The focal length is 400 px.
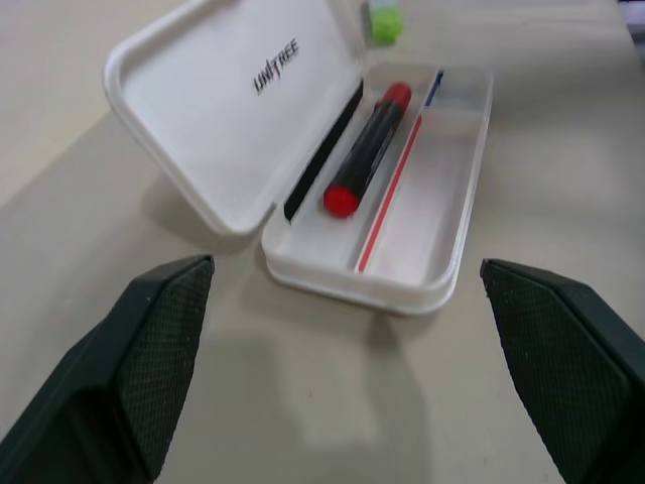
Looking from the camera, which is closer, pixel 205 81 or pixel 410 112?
pixel 205 81

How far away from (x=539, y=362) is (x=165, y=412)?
0.07 metres

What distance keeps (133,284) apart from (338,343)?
0.320 ft

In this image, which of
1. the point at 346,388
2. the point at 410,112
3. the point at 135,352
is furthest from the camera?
the point at 410,112

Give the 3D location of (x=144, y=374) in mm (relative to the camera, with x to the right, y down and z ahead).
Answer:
(-30, 22, 66)

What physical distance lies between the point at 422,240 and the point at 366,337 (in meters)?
0.05

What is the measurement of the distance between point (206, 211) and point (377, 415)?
95 millimetres

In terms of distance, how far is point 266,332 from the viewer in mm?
163

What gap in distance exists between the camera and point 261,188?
6.82 inches

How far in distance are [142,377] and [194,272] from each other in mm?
29

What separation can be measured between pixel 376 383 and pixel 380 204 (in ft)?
0.27

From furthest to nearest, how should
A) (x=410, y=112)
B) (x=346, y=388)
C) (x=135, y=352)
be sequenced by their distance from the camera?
(x=410, y=112) > (x=346, y=388) > (x=135, y=352)

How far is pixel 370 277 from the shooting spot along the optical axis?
0.14 metres

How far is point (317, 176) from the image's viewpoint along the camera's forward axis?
0.711 ft

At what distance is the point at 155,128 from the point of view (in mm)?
131

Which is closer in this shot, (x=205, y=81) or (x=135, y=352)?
(x=135, y=352)

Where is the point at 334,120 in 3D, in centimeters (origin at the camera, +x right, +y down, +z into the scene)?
(0.6, -6.8, 21.8)

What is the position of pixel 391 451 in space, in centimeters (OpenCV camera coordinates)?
(2.3, 6.8, 12.9)

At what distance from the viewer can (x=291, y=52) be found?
20.3 cm

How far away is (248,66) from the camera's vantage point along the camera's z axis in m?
0.17

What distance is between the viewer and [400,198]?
200mm

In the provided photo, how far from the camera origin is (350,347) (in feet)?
0.51

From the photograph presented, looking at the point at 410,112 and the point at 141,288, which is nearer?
the point at 141,288
